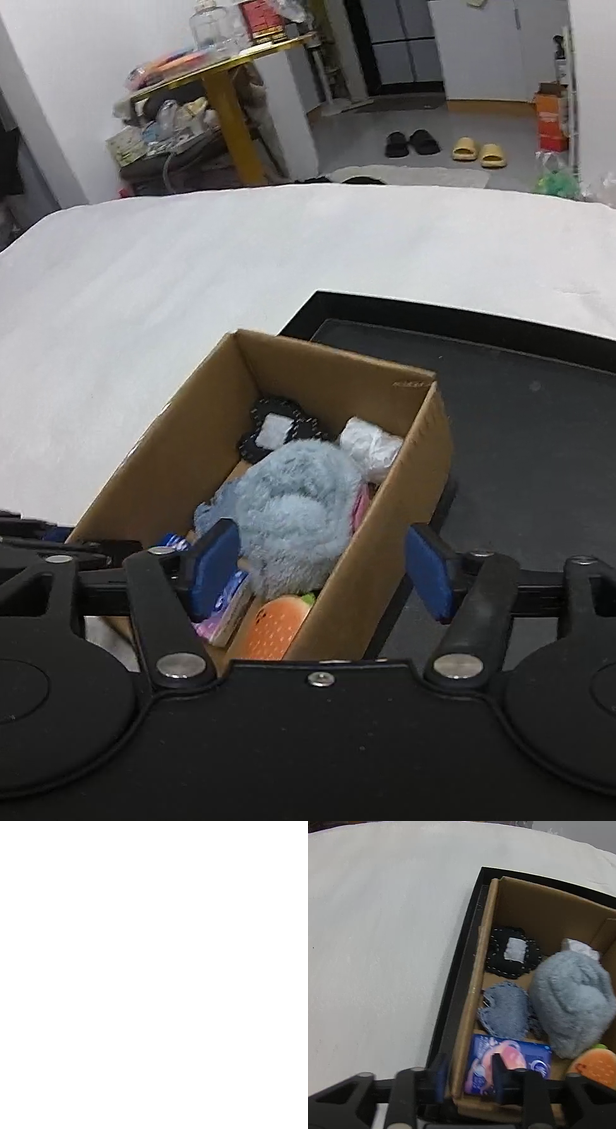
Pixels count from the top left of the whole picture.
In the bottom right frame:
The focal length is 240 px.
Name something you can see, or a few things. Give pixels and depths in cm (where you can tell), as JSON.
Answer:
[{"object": "white wad", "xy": [579, 946], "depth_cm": 23.5}, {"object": "blue packet", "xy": [508, 1062]}, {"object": "fluffy blue plush", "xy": [573, 999], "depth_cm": 17.4}, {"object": "burger plush", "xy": [599, 1068], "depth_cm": 16.5}]

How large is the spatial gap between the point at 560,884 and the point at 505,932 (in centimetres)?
17.5

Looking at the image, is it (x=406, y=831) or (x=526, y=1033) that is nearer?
(x=526, y=1033)

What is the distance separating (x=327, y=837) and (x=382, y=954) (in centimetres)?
56.8

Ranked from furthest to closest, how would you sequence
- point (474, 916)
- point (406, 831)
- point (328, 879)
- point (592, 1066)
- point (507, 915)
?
point (406, 831)
point (328, 879)
point (474, 916)
point (507, 915)
point (592, 1066)

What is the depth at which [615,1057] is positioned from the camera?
16.2 cm

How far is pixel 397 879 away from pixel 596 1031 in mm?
384

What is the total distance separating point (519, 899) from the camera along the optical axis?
227mm

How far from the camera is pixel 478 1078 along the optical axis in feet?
0.545

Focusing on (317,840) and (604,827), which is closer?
(317,840)

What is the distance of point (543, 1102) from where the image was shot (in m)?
0.069

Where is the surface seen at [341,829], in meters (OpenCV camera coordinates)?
(-0.378, -0.466, 0.586)

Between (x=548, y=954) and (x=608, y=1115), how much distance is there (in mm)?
237

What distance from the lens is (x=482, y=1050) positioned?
184mm

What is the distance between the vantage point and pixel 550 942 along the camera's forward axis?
25.9cm

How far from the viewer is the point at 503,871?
34.8 centimetres

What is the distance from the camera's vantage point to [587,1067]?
17.1 centimetres

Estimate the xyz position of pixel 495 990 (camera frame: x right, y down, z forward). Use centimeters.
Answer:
(3.2, 1.5, 23.1)
